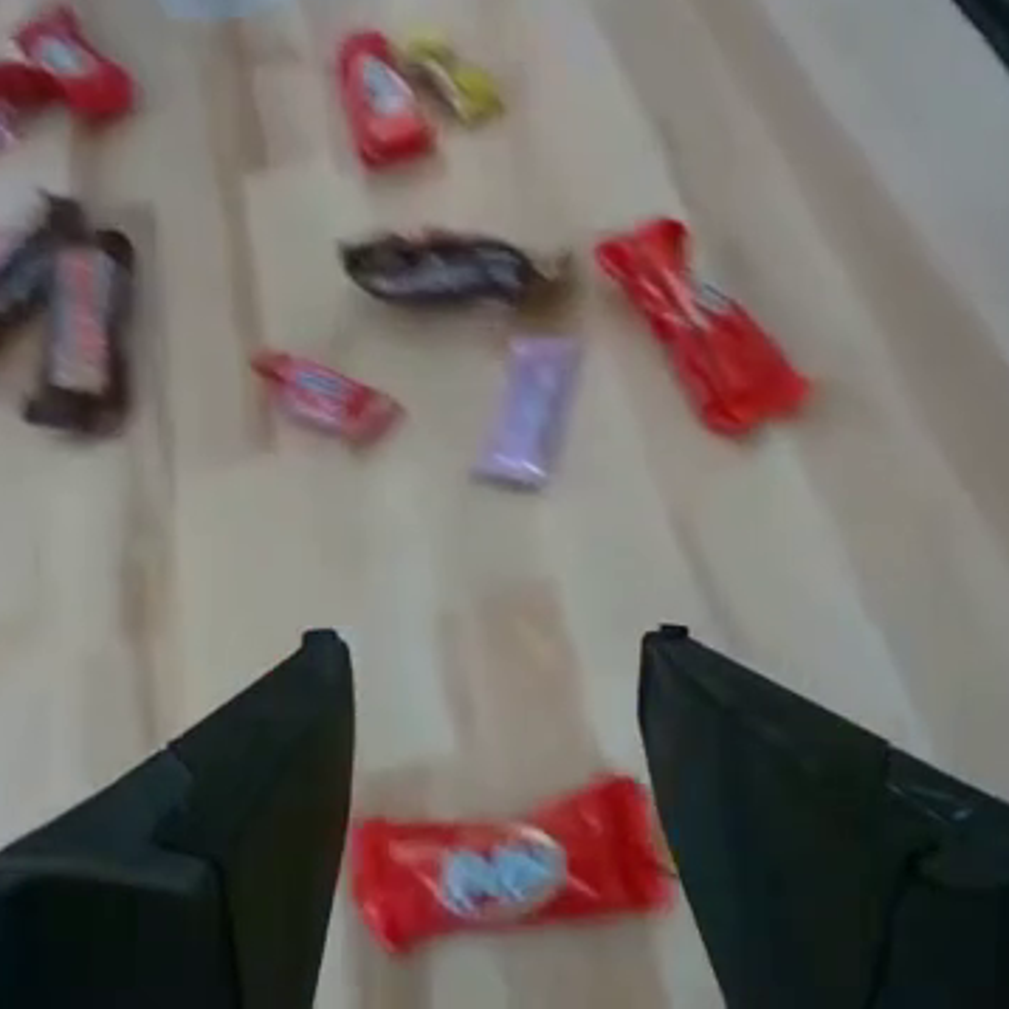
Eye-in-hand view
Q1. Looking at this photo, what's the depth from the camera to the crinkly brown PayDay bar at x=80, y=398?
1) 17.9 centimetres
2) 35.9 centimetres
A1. 2) 35.9 centimetres

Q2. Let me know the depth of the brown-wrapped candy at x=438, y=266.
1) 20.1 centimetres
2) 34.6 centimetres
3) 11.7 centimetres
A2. 2) 34.6 centimetres

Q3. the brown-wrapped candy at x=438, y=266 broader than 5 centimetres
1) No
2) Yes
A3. 1) No

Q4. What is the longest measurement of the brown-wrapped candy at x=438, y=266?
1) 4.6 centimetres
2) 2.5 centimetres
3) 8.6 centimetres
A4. 3) 8.6 centimetres

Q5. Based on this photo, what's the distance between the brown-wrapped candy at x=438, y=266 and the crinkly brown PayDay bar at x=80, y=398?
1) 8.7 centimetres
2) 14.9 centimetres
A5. 2) 14.9 centimetres

